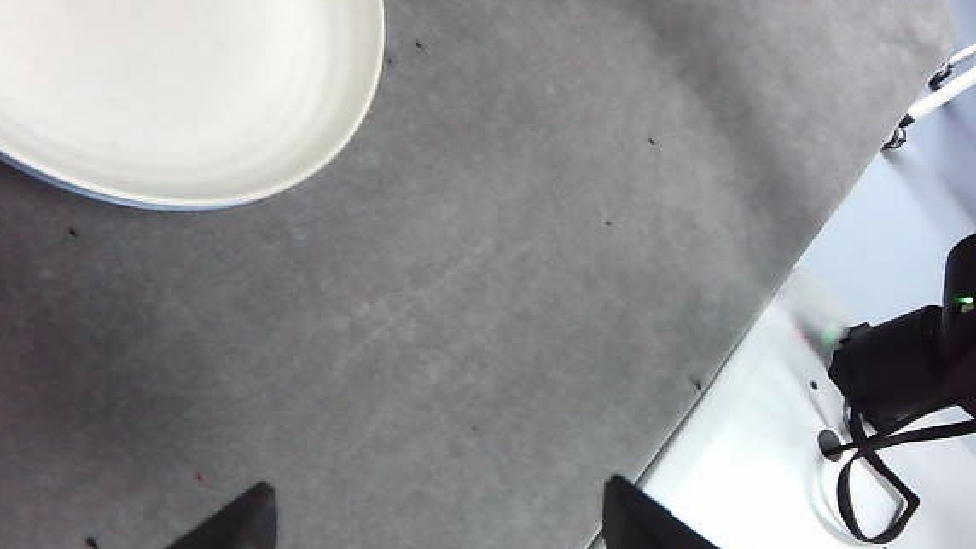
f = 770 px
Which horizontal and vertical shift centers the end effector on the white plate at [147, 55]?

left by 5.1 inches, up by 2.3 inches

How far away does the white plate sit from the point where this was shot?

13.2 inches

